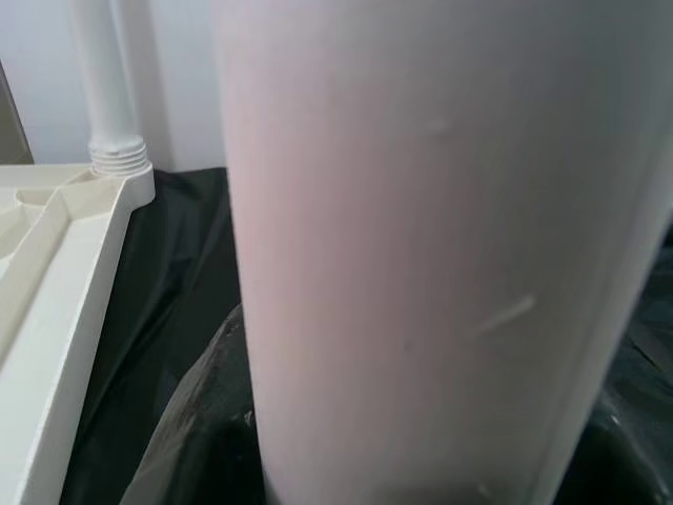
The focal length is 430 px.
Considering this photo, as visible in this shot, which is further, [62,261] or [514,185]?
[62,261]

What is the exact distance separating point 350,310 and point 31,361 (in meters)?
0.26

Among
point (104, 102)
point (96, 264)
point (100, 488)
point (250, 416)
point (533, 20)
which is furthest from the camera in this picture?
point (104, 102)

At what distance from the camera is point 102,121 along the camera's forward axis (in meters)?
0.41

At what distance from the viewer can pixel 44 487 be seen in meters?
0.18

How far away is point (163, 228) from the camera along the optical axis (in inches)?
15.44

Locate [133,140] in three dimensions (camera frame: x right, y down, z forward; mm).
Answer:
(-201, -104, 425)

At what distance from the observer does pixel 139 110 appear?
0.46 metres

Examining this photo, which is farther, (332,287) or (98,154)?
(98,154)

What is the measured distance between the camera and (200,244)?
0.37 metres

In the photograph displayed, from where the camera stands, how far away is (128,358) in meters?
0.26

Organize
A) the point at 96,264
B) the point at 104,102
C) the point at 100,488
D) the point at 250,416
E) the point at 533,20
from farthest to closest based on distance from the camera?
1. the point at 104,102
2. the point at 96,264
3. the point at 100,488
4. the point at 250,416
5. the point at 533,20

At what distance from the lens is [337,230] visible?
0.05 m

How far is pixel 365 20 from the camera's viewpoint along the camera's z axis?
0.04 m

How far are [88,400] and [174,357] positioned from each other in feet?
0.16

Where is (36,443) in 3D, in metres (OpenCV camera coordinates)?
(-0.128, 0.085, 0.183)

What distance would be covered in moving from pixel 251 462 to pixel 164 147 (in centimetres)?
48.8

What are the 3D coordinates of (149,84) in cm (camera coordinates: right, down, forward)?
(-19.6, -17.1, 45.3)

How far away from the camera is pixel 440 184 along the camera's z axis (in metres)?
0.04

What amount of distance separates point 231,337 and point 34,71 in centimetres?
54.2

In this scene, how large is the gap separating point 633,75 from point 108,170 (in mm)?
461

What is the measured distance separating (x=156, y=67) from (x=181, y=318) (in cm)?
29.7
